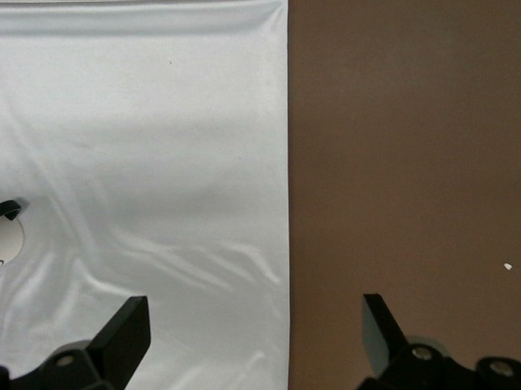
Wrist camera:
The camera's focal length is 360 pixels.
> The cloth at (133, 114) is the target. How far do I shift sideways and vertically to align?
0.179 m to the left and 0.093 m up, then it's aligned.
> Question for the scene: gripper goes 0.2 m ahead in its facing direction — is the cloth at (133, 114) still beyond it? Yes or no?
yes
